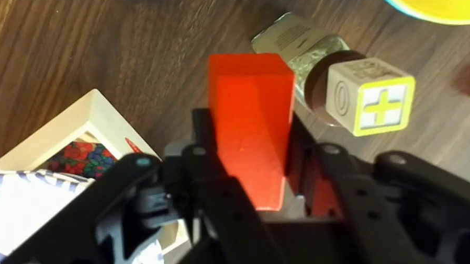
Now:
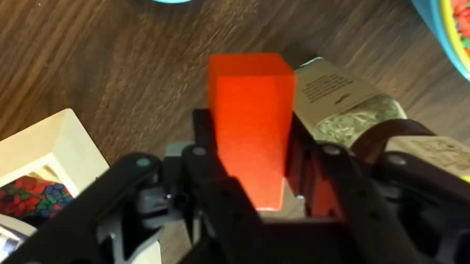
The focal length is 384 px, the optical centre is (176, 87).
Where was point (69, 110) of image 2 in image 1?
[95, 90]
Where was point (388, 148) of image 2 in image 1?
[329, 73]
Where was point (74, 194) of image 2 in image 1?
[111, 150]
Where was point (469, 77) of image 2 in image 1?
[398, 8]
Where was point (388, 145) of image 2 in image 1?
[329, 71]
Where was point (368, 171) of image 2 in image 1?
on the gripper
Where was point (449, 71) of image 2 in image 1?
hidden
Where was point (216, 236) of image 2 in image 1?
on the gripper
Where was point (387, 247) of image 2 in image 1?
on the gripper
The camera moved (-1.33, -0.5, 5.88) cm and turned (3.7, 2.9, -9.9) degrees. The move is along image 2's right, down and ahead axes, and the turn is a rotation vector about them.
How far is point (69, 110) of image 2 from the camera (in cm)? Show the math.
Same point in image 1: (95, 90)
Lens distortion: small
Corrected for the turn = (95, 90) rotated by (-3.7, -2.9, 9.9) degrees = (73, 99)
Disparity in y = 99 - 110 = -11 px
Pixels from centre = 99 - 87 = 12 px
Depth = (focal length * move down - pixels from centre * move ahead) / disparity = (384 * (-0.5) - 12 * 5.88) / (-11) = (-192 - 70.56) / (-11) = -262.56 / (-11) = 23.9 cm
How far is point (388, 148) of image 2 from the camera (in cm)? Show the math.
Same point in image 1: (329, 73)
Lens distortion: small
Corrected for the turn = (329, 73) rotated by (-3.7, -2.9, 9.9) degrees = (305, 122)
Disparity in x = 305 - 388 = -83 px
Pixels from centre = 305 - 176 = 129 px
Depth = (focal length * move right - pixels from centre * move ahead) / disparity = (384 * (-1.33) - 129 * 5.88) / (-83) = (-510.72 - 758.52) / (-83) = -1269.24 / (-83) = 15.3 cm
